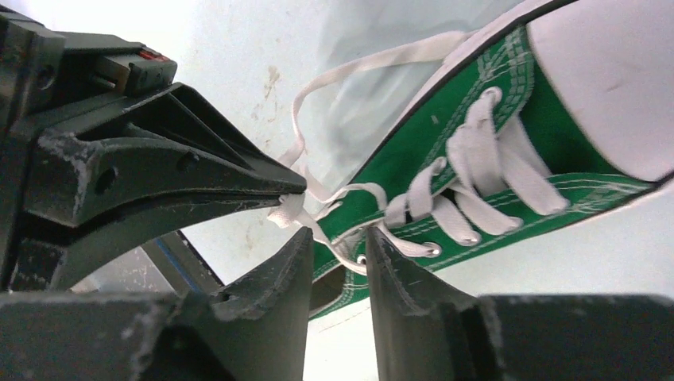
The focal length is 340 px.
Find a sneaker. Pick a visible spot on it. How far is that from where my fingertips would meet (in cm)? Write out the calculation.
Where the fingertips would meet: pixel (338, 232), depth ≈ 14.9 cm
Sneaker: pixel (527, 146), depth ≈ 12.7 cm
Ahead = object depth − fingertip depth = 12.7 − 14.9 = -2.2 cm
Right of the fingertips ≈ 7.1 cm
Down from the fingertips ≈ -3.5 cm
Total distance = √(ahead² + right² + down²) = √((-2.2)² + 7.1² + (-3.5)²) = 8.2 cm
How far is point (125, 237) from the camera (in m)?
0.112
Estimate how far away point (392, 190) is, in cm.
16.9
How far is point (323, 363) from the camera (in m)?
0.358
